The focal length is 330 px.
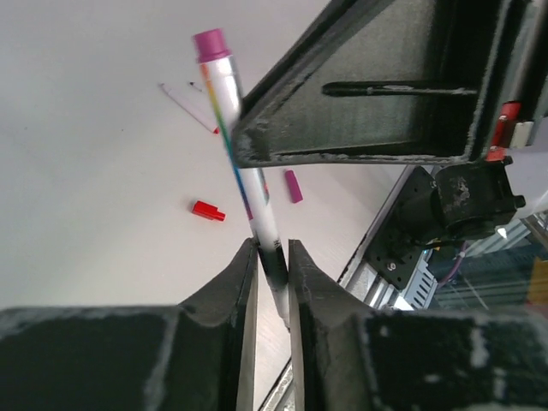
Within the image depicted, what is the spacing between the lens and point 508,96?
0.105 metres

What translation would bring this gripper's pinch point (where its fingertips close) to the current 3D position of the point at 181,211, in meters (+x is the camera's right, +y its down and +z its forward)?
(-0.097, -0.013, 0.199)

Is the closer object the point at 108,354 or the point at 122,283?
the point at 108,354

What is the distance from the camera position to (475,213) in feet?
1.155

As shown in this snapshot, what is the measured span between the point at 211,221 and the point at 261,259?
0.231 meters

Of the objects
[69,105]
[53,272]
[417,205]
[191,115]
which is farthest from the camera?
[417,205]

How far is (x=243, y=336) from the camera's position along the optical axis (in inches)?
2.57

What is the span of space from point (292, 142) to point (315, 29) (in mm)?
40

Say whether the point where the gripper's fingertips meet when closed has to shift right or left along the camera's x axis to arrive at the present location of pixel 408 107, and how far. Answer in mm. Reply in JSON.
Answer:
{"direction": "right", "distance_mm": 47}

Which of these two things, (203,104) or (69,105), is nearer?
(69,105)

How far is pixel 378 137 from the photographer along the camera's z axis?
0.114 m

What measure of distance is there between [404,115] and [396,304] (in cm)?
37.2

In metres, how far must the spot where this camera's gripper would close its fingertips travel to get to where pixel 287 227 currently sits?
0.248

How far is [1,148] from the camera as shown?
0.966ft

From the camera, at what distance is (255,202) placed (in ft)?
0.395

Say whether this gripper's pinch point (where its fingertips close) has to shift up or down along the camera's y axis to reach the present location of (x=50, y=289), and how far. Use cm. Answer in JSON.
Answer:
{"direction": "down", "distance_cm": 5.2}

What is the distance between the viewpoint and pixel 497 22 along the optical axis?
0.312ft

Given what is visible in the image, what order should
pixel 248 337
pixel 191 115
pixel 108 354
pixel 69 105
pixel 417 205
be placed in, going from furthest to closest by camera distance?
pixel 417 205 > pixel 191 115 > pixel 69 105 > pixel 248 337 > pixel 108 354

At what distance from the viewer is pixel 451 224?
377mm

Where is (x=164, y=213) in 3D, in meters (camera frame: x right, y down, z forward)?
(-0.114, 0.008, 0.340)

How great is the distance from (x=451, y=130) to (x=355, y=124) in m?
0.034

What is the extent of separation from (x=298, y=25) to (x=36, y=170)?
0.420 meters

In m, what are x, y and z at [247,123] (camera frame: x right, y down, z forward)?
(-0.009, -0.025, 0.101)

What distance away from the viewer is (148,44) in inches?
15.48

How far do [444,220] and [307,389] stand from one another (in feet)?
1.232

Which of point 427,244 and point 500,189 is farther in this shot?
point 427,244

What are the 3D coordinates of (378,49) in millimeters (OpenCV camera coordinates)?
(32, -49, 102)
